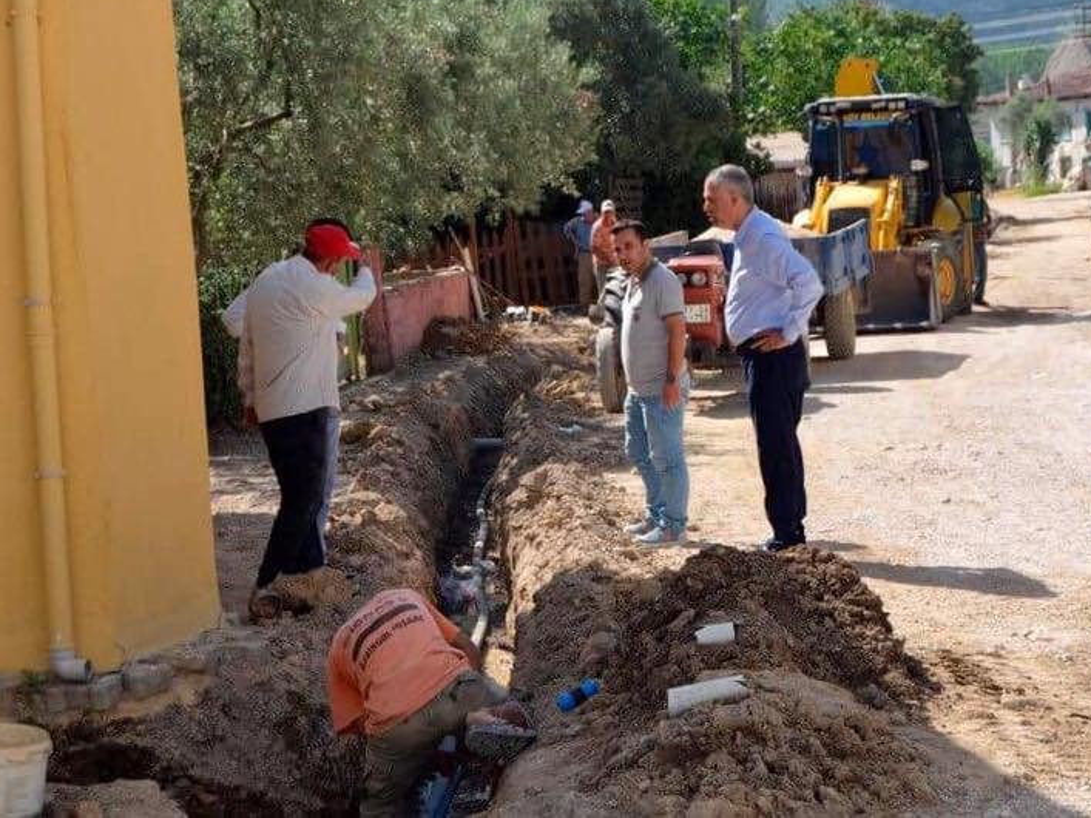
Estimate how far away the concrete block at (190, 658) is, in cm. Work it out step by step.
Edge pixels: (168, 655), (216, 655)
True size ~ 19.9 cm
Size in pixels = 216 - 168 = 48 px
Focal length ~ 1840 px
Depth = focal length * true size / size in pixels = 1840 * 19.9 / 48 = 762.8 cm
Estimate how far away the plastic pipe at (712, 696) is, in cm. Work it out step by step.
Edge pixels: (666, 704), (747, 682)
True size ~ 26.9 cm
Size in pixels = sqrt((747 - 666)**2 + (704 - 682)**2) = 84 px
Depth = focal length * true size / size in pixels = 1840 * 26.9 / 84 = 589.2 cm
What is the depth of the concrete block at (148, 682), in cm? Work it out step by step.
Edge pixels: (122, 674), (174, 674)
True size ~ 20.9 cm
Size in pixels = 174 - 122 = 52 px
Depth = focal length * true size / size in pixels = 1840 * 20.9 / 52 = 739.5 cm
